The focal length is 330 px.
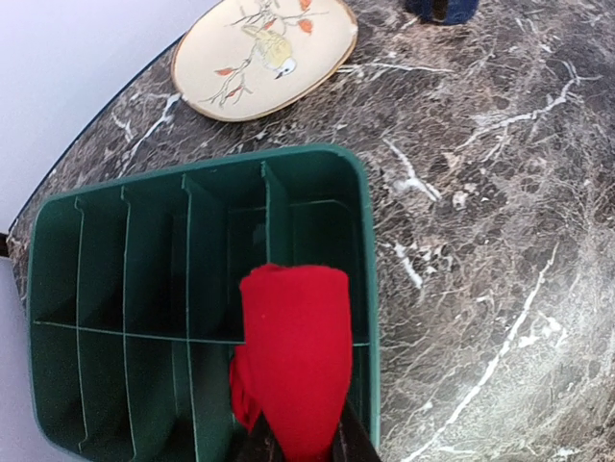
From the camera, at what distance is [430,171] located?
0.259m

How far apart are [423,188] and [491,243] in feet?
0.239

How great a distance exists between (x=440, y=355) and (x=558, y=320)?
10.9cm

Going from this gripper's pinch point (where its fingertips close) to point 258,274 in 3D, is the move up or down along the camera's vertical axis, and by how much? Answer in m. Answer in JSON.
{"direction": "up", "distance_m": 0.042}

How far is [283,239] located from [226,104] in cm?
15.6

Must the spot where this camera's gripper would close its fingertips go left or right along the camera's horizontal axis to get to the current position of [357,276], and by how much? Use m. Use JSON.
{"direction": "right", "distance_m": 0.043}

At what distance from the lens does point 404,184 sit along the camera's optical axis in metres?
0.262

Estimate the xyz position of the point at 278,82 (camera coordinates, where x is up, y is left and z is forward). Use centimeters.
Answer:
(14.5, 2.1, 29.7)

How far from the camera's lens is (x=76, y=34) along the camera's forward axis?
280 millimetres

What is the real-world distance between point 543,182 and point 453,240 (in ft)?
0.343

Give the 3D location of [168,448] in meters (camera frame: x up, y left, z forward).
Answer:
(-0.189, 0.115, 0.231)

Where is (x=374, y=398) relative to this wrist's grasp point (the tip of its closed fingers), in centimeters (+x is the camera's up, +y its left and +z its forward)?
(-3.6, -3.7, 6.6)

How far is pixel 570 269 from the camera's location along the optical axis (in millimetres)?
213

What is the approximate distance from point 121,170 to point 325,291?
34.5 cm

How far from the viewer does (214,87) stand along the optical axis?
12.27 inches

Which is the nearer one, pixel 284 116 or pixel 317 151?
pixel 317 151

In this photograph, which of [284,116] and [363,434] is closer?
[363,434]

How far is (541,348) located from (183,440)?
31.9 centimetres

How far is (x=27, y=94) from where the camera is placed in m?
0.289

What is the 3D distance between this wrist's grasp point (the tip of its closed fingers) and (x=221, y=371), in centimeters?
17.0

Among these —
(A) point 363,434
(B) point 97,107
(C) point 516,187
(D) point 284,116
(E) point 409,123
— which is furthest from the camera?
(B) point 97,107

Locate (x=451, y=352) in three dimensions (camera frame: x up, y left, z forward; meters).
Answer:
(-0.093, -0.118, 0.227)

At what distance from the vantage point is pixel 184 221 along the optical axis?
294 millimetres

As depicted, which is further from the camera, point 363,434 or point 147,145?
point 147,145

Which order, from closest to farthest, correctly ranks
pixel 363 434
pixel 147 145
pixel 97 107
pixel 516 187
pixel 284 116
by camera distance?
pixel 363 434
pixel 516 187
pixel 284 116
pixel 147 145
pixel 97 107

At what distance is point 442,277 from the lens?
0.790 feet

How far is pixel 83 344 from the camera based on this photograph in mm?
234
